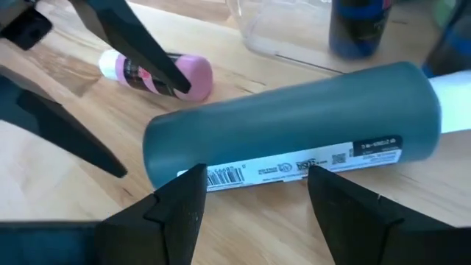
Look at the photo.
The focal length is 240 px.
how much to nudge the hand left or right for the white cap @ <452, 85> Just about 9 centimetres to the right.
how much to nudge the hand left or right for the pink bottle Just about 10 centimetres to the left.
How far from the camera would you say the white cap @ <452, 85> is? Roughly 11 centimetres.
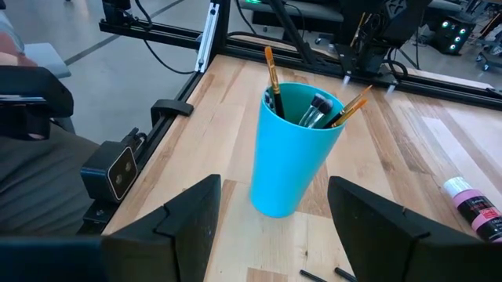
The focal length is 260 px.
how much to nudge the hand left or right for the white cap Just about 26 centimetres to the right.
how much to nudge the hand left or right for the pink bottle Just about 26 centimetres to the right.
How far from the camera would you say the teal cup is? Roughly 21 centimetres.
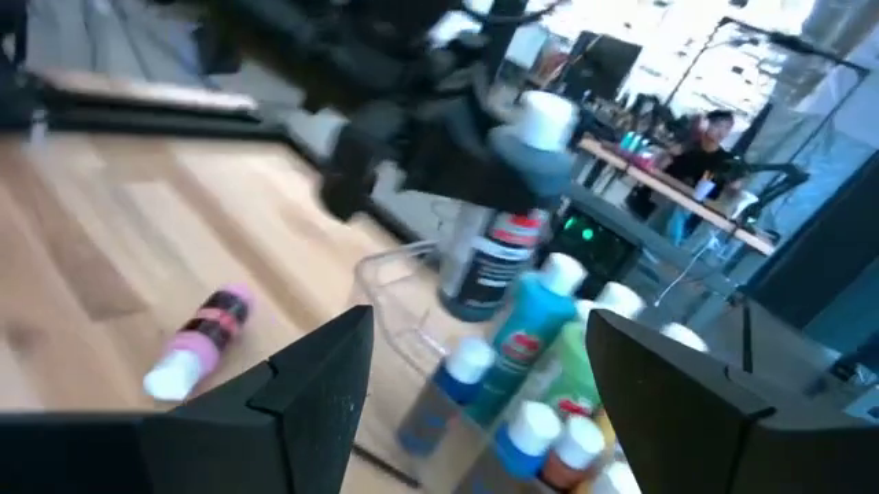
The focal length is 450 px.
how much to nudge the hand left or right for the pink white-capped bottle Just about 17 centimetres to the left.
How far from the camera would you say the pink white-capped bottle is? Roughly 29 centimetres.
